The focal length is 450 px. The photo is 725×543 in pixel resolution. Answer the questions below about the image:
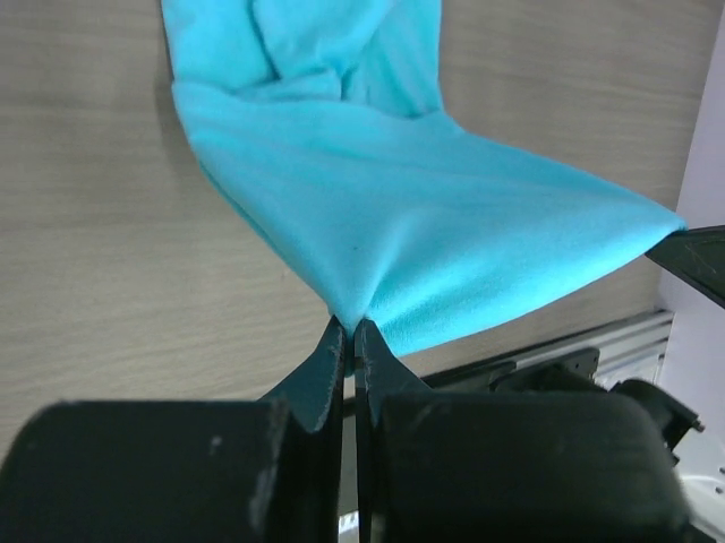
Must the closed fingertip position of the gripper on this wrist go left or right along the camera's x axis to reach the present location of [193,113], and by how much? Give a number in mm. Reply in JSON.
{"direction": "left", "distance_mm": 94}

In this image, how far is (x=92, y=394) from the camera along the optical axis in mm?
280

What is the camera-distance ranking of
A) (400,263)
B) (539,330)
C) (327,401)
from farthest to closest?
(539,330) → (400,263) → (327,401)

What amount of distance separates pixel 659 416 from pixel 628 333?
0.234 meters

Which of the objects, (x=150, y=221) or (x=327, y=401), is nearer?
(x=327, y=401)

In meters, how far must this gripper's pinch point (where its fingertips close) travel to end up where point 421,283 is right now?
0.033

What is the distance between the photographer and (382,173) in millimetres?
253

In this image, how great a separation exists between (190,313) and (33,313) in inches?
3.44

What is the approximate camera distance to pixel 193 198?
28.5cm

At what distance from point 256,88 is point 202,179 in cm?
6.6

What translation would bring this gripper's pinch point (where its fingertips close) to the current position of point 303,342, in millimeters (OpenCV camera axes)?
(-45, 36, 203)

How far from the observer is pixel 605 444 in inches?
1.27

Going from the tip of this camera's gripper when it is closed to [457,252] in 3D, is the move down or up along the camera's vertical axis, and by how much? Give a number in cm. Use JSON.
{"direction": "up", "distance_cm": 2.7}

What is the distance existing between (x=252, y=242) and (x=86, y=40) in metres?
0.147

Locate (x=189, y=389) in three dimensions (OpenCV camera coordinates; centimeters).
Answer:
(-12.3, 8.2, 31.3)

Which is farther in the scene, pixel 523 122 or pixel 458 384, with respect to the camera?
pixel 458 384

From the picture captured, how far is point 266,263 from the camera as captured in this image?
321mm

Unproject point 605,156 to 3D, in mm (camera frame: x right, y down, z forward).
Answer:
(276, -134, 503)

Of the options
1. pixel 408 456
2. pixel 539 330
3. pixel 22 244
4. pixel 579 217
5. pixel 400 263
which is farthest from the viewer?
pixel 539 330

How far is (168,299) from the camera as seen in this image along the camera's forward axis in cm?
29.1

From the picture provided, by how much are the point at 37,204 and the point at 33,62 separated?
0.073 m

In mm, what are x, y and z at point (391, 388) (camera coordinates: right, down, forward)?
(5, 23, 88)

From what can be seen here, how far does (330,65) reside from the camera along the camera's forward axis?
292 mm

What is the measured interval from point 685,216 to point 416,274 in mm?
661

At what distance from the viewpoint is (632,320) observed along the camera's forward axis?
0.634 m

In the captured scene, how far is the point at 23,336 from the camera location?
254 millimetres
